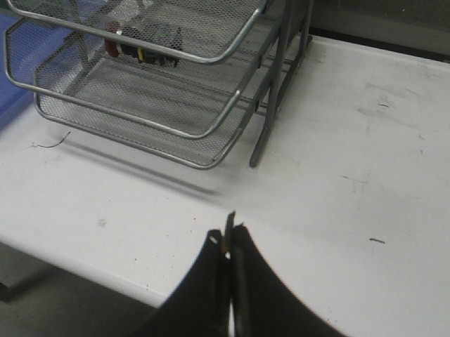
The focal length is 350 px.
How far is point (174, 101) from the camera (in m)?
0.480
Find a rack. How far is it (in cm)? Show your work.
Position in the image: (183, 110)
Edge pixels: (17, 84), (287, 84)
Size in pixels = 287 - 17 = 270 px
Real size ≈ 32.7 cm
Distance from the camera = focal length * real size / size in pixels = 350 * 32.7 / 270 = 42.4 cm
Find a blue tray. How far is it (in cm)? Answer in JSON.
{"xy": [11, 93], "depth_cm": 46.9}
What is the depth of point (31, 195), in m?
0.390
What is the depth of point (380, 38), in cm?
55.6
